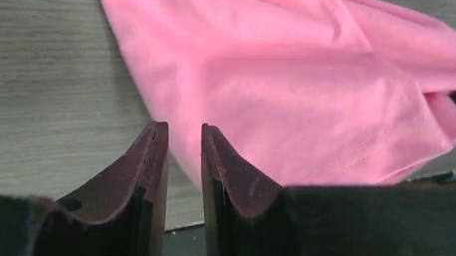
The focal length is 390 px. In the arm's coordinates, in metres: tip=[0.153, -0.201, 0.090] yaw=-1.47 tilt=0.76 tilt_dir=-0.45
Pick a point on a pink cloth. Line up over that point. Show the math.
Pink cloth: pixel (271, 35)
Going straight down, the gripper lands at: (121, 89)
Gap right in the picture ≈ 0.075 m
Gap up in the picture ≈ 0.030 m
Picture right, in the arm's axes = (cos(yaw), sin(yaw)) = (cos(-1.47), sin(-1.47)) = (0.101, -0.995)
Picture up, in the arm's axes = (-sin(yaw), cos(yaw)) = (0.995, 0.101)
Move = gap right × picture right + gap up × picture up = 0.075 × (0.101, -0.995) + 0.030 × (0.995, 0.101) = (0.037, -0.072) m
New position = tip + move = (0.153, -0.201) + (0.037, -0.072) = (0.190, -0.273) m
Distance to move = √(0.037² + (-0.072)²) = 0.081 m
Lined up already (within 0.02 m)? 0.081 ≥ 0.02, so no
